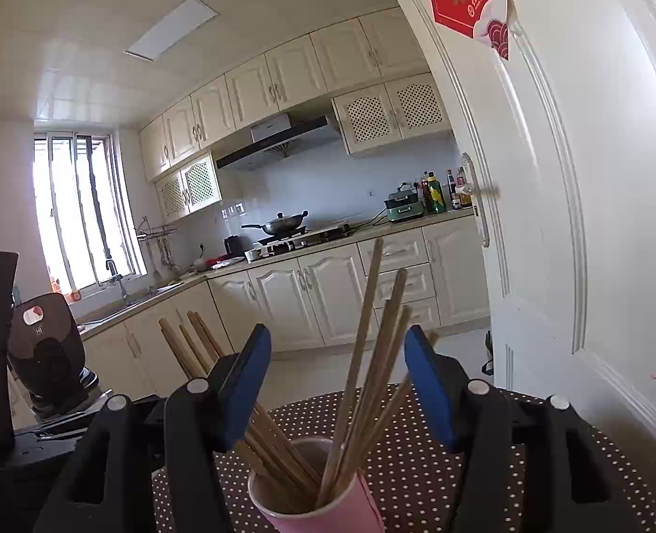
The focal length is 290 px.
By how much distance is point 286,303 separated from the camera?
6.503 ft

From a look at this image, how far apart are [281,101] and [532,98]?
6.003 feet

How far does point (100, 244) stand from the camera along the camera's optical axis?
1.776 metres

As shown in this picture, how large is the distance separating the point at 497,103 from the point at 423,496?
591 millimetres

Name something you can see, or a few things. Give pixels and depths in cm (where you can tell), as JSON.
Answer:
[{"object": "cup", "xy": [325, 515]}, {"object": "upright chopsticks", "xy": [372, 375]}, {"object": "round table", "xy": [433, 448], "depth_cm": 26.0}]

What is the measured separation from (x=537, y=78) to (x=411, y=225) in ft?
4.617

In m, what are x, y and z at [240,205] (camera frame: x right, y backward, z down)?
(-0.760, -2.410, -0.521)

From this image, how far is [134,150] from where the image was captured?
6.910ft

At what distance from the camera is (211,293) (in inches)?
83.50

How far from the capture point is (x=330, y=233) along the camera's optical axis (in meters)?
2.005

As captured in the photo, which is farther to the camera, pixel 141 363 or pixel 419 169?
pixel 419 169

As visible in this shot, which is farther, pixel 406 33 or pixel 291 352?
pixel 291 352

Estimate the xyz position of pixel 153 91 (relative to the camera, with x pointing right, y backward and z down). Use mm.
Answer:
(-1380, -1678, -1340)

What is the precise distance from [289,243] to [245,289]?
0.456 metres

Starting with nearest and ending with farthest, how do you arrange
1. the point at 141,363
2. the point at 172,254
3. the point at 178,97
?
the point at 141,363 → the point at 178,97 → the point at 172,254

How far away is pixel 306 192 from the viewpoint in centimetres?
223.5

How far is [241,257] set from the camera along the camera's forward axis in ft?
7.635

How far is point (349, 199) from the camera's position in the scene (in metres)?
2.174
